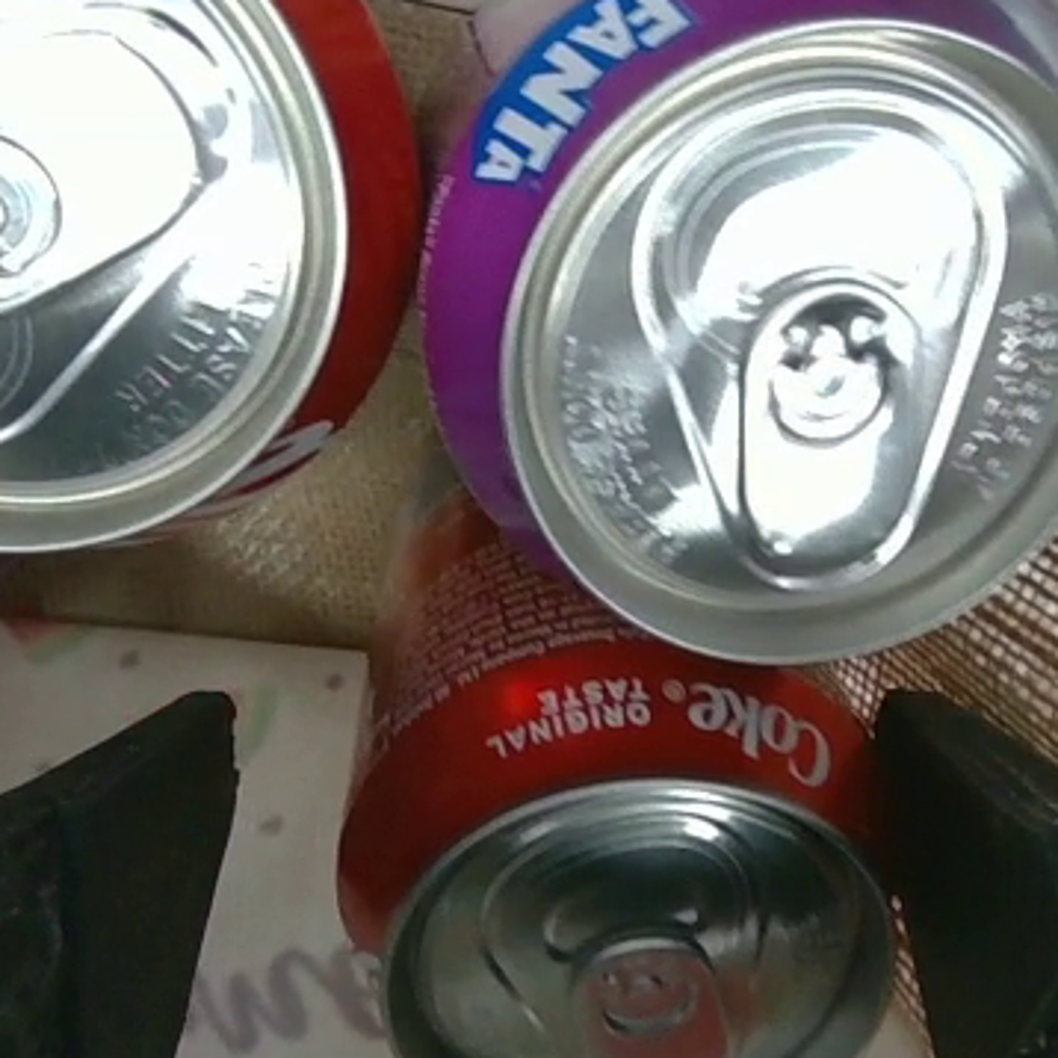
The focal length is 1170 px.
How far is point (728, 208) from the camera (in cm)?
8.7
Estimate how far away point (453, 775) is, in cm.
10.9
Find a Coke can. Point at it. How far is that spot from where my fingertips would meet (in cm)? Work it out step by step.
Where the fingertips would meet: at (555, 713), depth ~ 14.9 cm
Coke can: at (613, 896), depth ~ 11.0 cm
Forward = object depth - fingertip depth = 11.0 - 14.9 = -3.9 cm
Right of the fingertips ~ 0.7 cm
Down from the fingertips ~ 1.3 cm
Total distance = sqrt(forward**2 + right**2 + down**2) = sqrt((-3.9)**2 + 0.7**2 + 1.3**2) = 4.2 cm
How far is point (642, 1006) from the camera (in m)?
0.11
